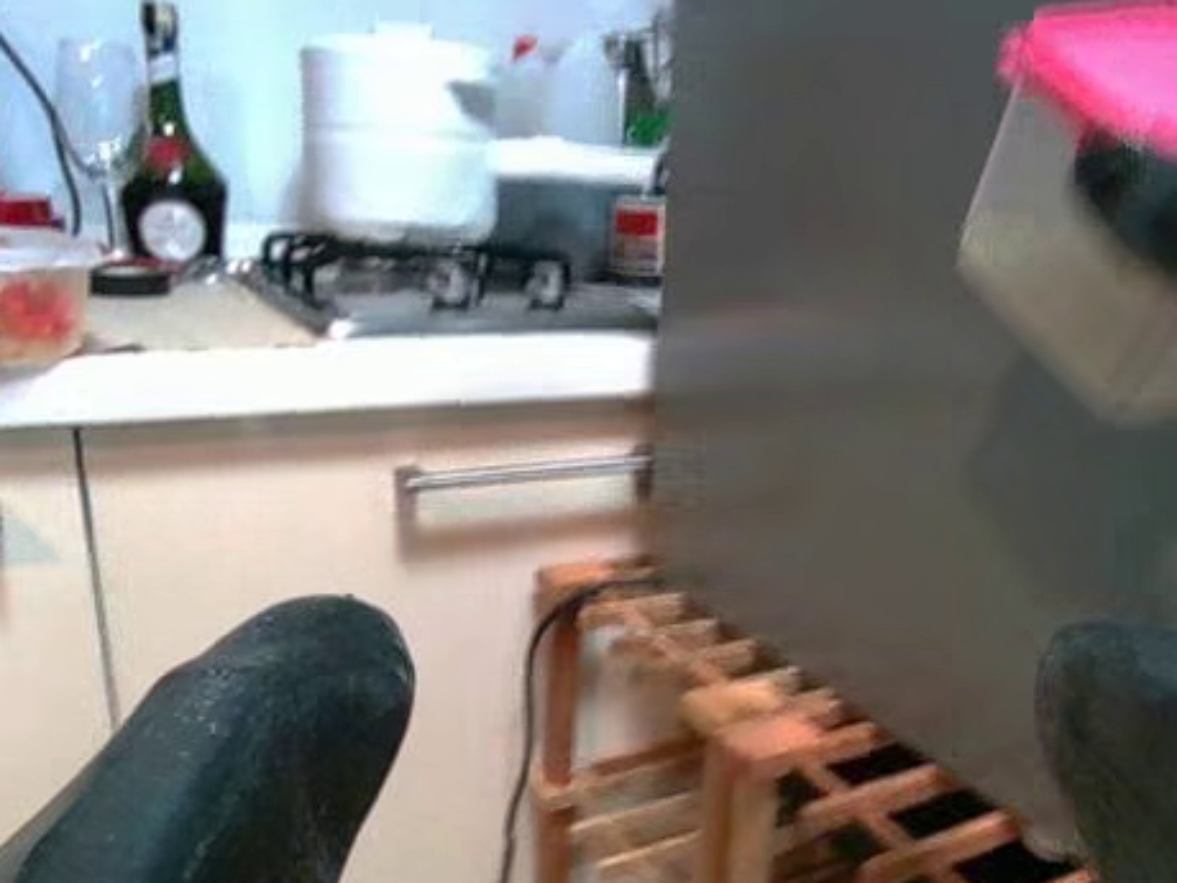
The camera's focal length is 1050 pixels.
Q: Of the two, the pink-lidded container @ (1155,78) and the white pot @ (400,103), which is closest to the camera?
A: the pink-lidded container
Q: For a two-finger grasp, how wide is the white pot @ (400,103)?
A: around 17.3 centimetres
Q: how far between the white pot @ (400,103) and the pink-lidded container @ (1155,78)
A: around 77.4 centimetres
